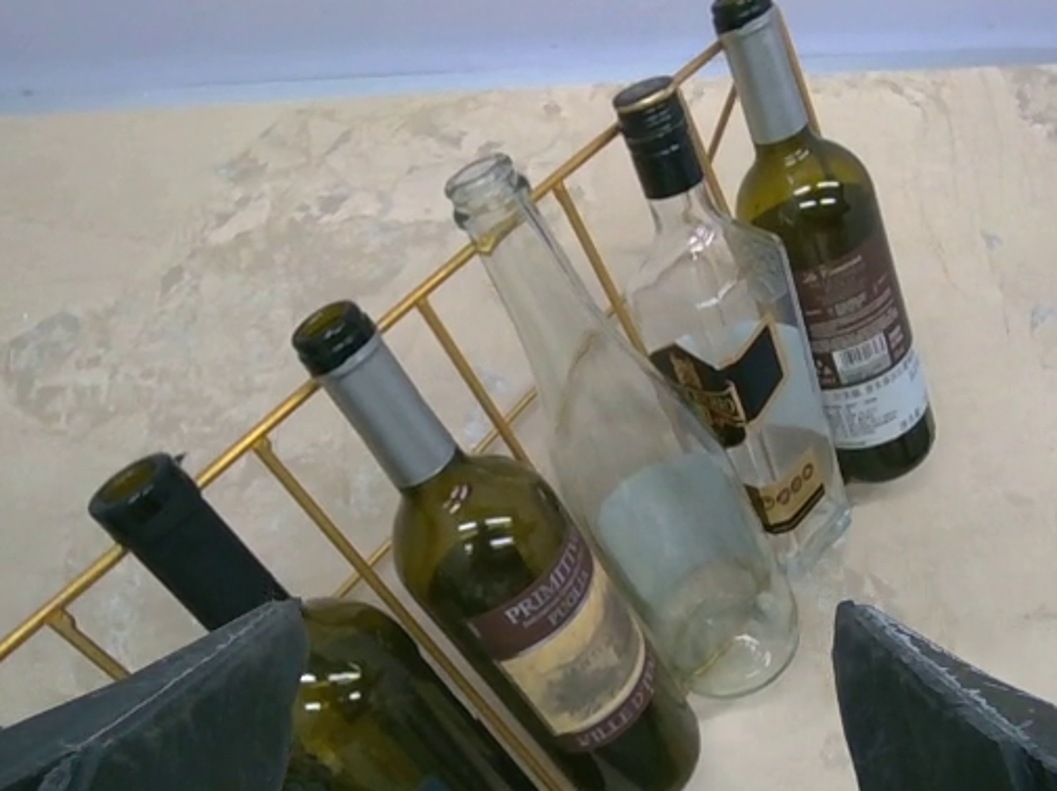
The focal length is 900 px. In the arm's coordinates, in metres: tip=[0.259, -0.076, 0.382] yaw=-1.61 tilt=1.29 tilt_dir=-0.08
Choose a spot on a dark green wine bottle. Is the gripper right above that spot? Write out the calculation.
Dark green wine bottle: pixel (409, 785)
Going straight down, the gripper lands at: (499, 784)
Offset right in the picture ~ -0.035 m
Offset up in the picture ~ -0.005 m
Picture right, in the arm's axes = (cos(yaw), sin(yaw)) = (cos(-1.61), sin(-1.61)) = (-0.039, -0.999)
Picture up, in the arm's axes = (-sin(yaw), cos(yaw)) = (0.999, -0.039)
Move = offset right * picture right + offset up * picture up = -0.035 * (-0.039, -0.999) + (-0.005) * (0.999, -0.039) = (-0.004, 0.035) m
New position = tip + move = (0.259, -0.076) + (-0.004, 0.035) = (0.255, -0.041) m
Distance to move = sqrt((-0.004)**2 + 0.035**2) = 0.035 m
Lined up (within 0.02 m)? 0.035 >= 0.02, so no
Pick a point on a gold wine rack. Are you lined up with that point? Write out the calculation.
Gold wine rack: pixel (51, 618)
Going straight down, the gripper lands at: (499, 784)
Offset right in the picture ~ -0.149 m
Offset up in the picture ~ 0.037 m
Picture right, in the arm's axes = (cos(yaw), sin(yaw)) = (cos(-1.61), sin(-1.61)) = (-0.039, -0.999)
Picture up, in the arm's axes = (-sin(yaw), cos(yaw)) = (0.999, -0.039)
Move = offset right * picture right + offset up * picture up = -0.149 * (-0.039, -0.999) + 0.037 * (0.999, -0.039) = (0.043, 0.147) m
New position = tip + move = (0.259, -0.076) + (0.043, 0.147) = (0.302, 0.071) m
Distance to move = sqrt(0.043**2 + 0.147**2) = 0.153 m
Lined up (within 0.02 m)? 0.153 >= 0.02, so no
